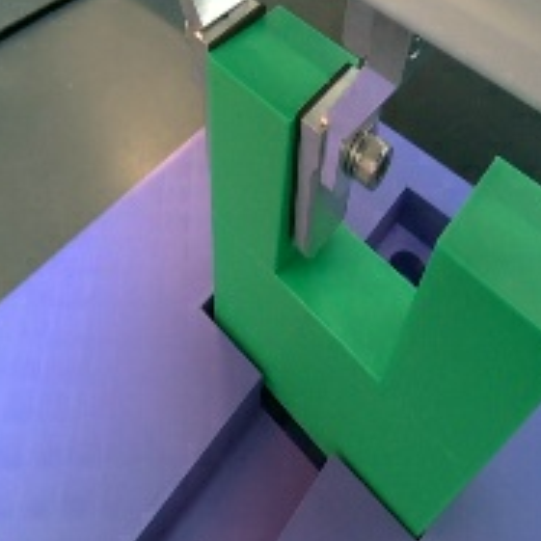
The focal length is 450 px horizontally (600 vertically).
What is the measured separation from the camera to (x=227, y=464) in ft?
0.588

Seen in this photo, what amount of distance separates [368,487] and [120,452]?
0.294 ft

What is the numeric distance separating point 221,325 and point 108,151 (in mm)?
167

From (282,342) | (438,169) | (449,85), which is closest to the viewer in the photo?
(282,342)

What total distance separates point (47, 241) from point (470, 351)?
24.7 centimetres

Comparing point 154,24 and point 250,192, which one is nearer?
point 250,192

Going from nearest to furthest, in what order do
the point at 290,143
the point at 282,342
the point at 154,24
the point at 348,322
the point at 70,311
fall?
1. the point at 290,143
2. the point at 348,322
3. the point at 282,342
4. the point at 70,311
5. the point at 154,24

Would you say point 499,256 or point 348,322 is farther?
point 348,322

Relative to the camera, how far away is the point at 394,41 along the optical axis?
4.04 inches

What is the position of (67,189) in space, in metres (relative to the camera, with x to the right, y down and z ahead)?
(-0.133, -0.040, 0.290)

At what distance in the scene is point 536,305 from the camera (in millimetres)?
90

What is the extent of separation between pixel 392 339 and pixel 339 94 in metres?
0.057

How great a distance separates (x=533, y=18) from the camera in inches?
2.44

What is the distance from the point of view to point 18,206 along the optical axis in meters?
0.280

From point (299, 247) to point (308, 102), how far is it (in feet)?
0.123

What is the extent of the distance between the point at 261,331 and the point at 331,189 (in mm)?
62

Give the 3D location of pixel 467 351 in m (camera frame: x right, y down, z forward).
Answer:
(0.044, 0.014, 0.102)

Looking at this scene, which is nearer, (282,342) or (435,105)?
(282,342)

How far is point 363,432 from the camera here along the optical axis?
0.490ft

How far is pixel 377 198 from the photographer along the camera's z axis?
0.736ft

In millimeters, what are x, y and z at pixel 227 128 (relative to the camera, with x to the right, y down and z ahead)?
(-13, -30, 130)

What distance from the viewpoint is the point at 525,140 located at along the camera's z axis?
11.26 inches

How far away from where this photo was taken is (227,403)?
169 mm
